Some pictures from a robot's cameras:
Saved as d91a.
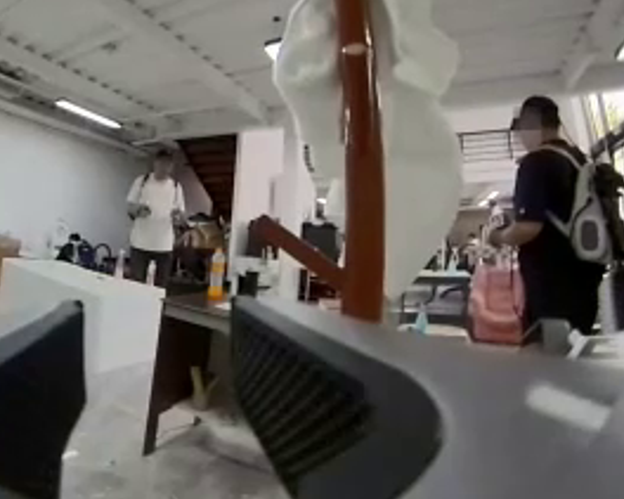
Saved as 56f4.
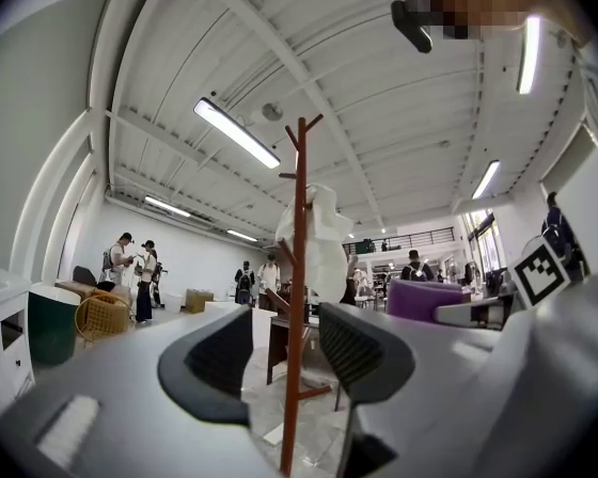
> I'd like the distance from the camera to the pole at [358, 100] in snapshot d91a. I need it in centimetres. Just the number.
25
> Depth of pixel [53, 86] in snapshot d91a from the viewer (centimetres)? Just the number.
329
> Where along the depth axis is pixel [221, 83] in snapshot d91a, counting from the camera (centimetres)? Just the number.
363
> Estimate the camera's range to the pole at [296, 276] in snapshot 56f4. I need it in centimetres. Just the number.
38
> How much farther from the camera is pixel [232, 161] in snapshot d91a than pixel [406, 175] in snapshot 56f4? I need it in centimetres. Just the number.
298
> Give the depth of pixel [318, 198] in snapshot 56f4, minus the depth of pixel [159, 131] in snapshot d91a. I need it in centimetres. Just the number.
-408
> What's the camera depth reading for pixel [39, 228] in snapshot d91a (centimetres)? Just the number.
415
